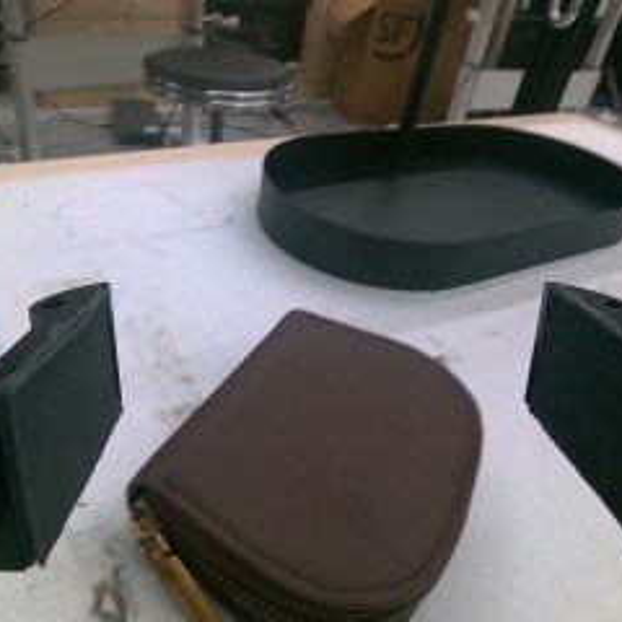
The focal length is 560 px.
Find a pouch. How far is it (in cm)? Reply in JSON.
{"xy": [314, 478], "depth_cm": 15.9}
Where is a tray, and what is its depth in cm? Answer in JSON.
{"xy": [449, 200], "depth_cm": 41.1}
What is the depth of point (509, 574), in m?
0.17
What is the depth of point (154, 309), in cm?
26.3
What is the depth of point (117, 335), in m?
0.25
